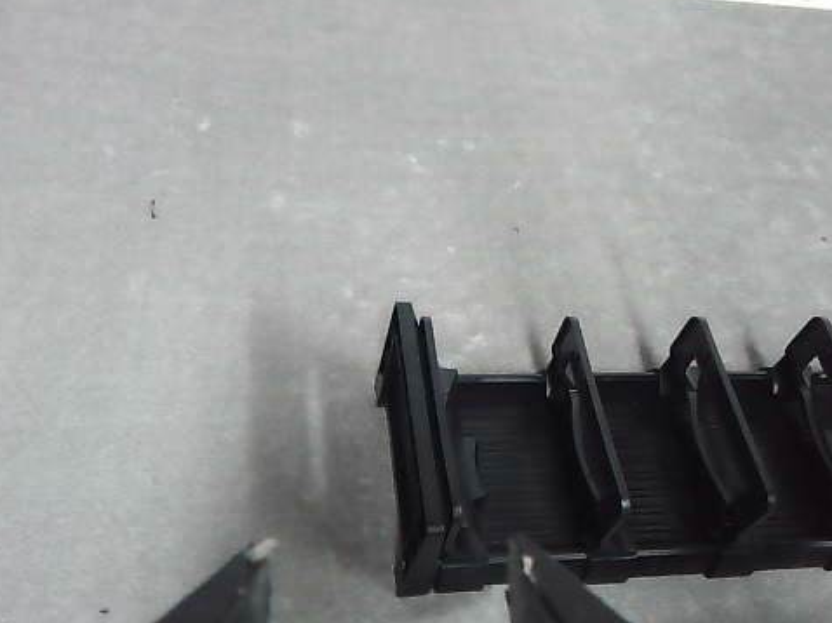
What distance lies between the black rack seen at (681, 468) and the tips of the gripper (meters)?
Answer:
approximately 0.340 m
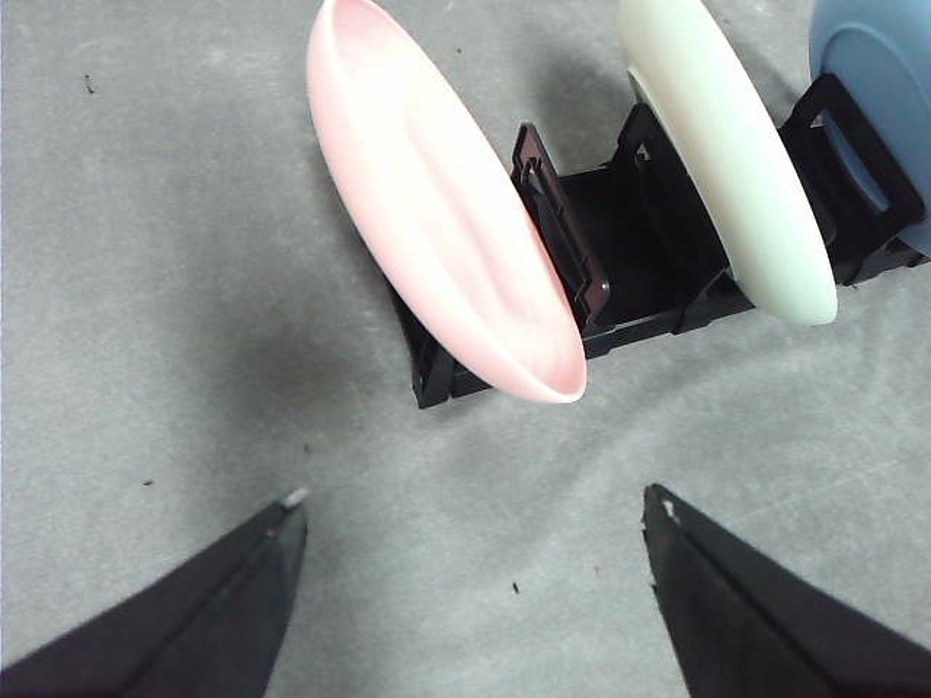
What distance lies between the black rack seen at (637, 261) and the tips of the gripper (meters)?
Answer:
approximately 0.301 m
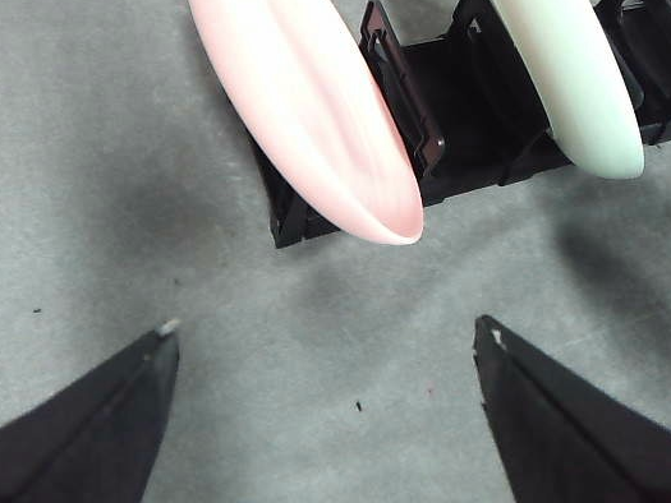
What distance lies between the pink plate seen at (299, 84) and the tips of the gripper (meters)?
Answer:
approximately 0.210 m
